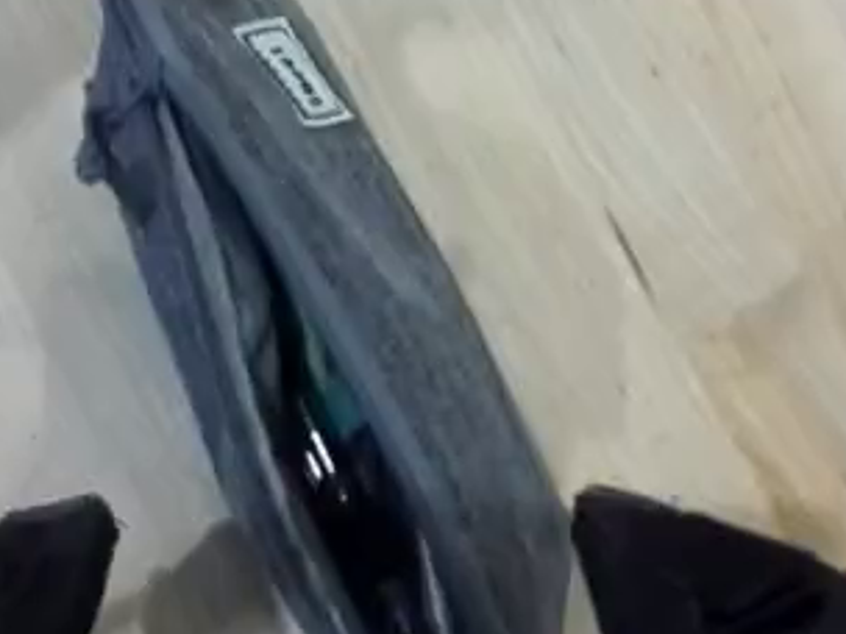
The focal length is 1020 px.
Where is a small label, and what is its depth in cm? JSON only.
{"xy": [265, 34], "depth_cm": 28.2}
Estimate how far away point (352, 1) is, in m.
0.332
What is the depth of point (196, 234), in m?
0.241
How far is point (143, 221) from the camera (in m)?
0.261
